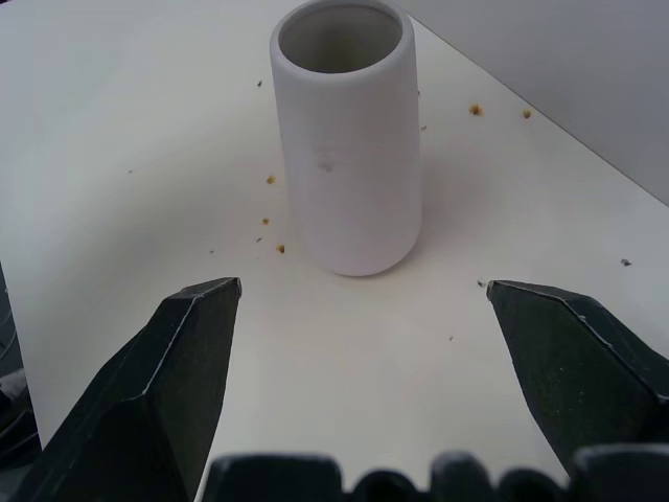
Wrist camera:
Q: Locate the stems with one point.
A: stems not visible
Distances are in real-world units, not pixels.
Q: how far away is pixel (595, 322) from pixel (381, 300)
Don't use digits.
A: one hundred ninety-six millimetres
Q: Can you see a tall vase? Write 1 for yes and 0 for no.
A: 1
